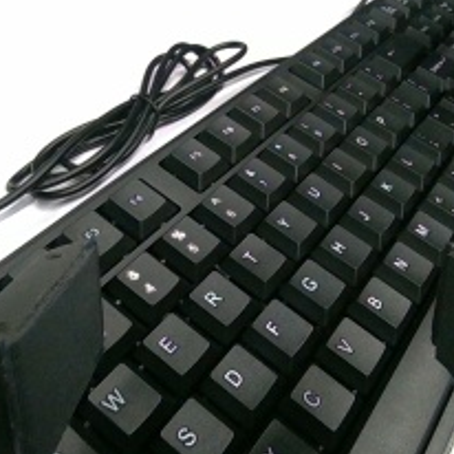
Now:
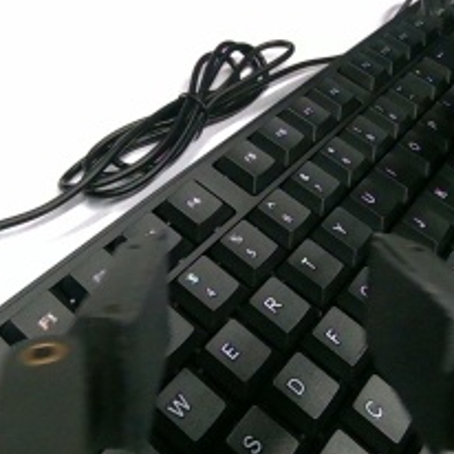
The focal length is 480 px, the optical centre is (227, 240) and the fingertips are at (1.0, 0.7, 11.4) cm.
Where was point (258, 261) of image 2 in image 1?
[200, 256]
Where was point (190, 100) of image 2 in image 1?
[141, 101]
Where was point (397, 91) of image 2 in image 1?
[347, 89]
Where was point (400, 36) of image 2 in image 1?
[351, 35]
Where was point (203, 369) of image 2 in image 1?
[141, 363]
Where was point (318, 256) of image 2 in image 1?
[260, 250]
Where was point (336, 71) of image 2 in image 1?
[286, 70]
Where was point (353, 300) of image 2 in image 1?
[295, 292]
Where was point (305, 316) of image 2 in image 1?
[245, 309]
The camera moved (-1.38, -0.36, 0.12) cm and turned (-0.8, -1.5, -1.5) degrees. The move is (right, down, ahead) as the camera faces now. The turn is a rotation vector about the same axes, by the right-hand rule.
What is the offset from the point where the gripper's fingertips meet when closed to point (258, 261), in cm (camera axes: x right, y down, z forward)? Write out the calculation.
In image 1: (200, 256)
Lens distortion: small
With the camera's turn undone = (200, 256) rotated by (0.8, 1.5, 1.5) degrees = (212, 249)
Disparity in x = 212 - 258 = -46 px
Pixels from centre = 212 - 227 = -15 px
Depth = (focal length * move right - pixels from centre * move ahead) / disparity = (480 * (-1.38) - (-15) * 0.12) / (-46) = (-662.4 - (-1.8)) / (-46) = -660.6 / (-46) = 14.4 cm
Right of the camera = (x - centre x) * depth / focal length = (258 - 227) * 14.4 / 480 = 0.9 cm
Down from the camera = (y - centre y) * depth / focal length = (261 - 240) * 14.4 / 480 = 0.6 cm
From the fingertips = (right, down, depth) - fingertips = (0.9, 0.6, 14.4) - (1.0, 0.7, 11.4) = (-0.1, -0.1, 3.0) cm
If I closed now, would that point be between the fingertips? no
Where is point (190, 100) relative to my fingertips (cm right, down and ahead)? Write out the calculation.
In image 1: (141, 101)
Lens distortion: small
With the camera's turn undone = (141, 101) rotated by (0.8, 1.5, 1.5) degrees = (157, 92)
Disparity in x = 157 - 190 = -33 px
Pixels from centre = 157 - 227 = -70 px
Depth = (focal length * move right - pixels from centre * move ahead) / disparity = (480 * (-1.38) - (-70) * 0.12) / (-33) = (-662.4 - (-8.4)) / (-33) = -654 / (-33) = 19.8 cm
Right of the camera = (x - centre x) * depth / focal length = (190 - 227) * 19.8 / 480 = -1.5 cm
Down from the camera = (y - centre y) * depth / focal length = (100 - 240) * 19.8 / 480 = -5.8 cm
From the fingertips = (right, down, depth) - fingertips = (-1.5, -5.8, 19.8) - (1.0, 0.7, 11.4) = (-2.5, -6.5, 8.4) cm
If I closed now, would that point be between the fingertips? no
